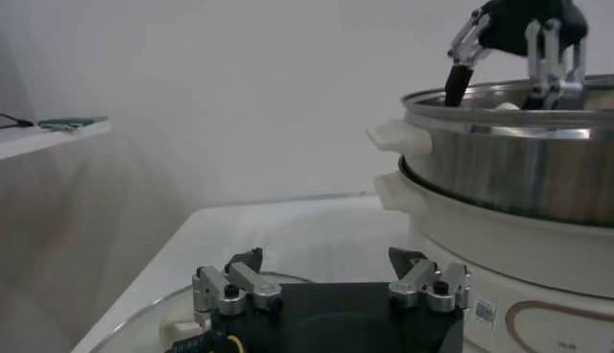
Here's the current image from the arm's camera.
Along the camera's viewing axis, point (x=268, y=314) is 5.8 in out.
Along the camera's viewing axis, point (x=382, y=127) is 12.7 in out.
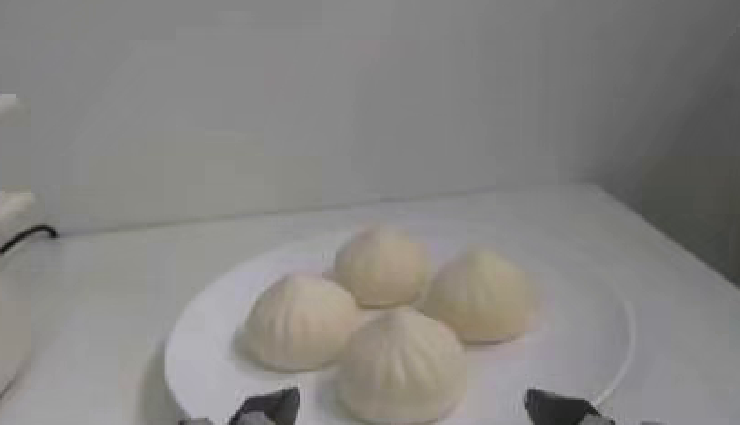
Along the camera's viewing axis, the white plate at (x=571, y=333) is 15.8 in out.
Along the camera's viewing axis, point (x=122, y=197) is 27.4 in out.
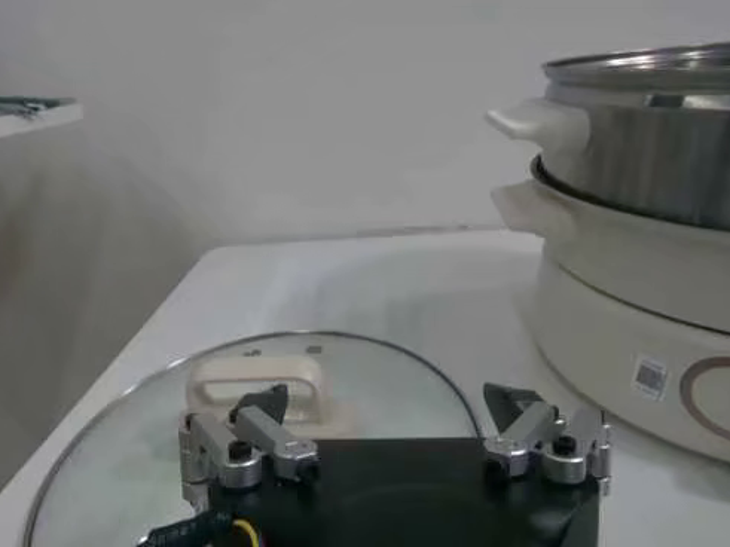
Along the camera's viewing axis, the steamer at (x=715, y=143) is 8.9 in out.
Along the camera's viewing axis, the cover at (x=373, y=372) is 15.6 in out.
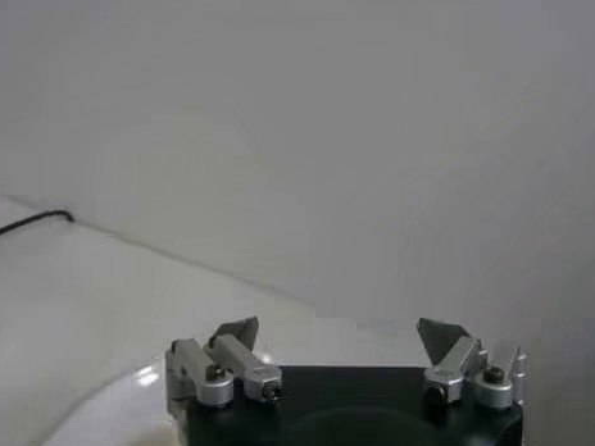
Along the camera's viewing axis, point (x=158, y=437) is 13.5 in out.
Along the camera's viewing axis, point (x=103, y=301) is 18.9 in out.
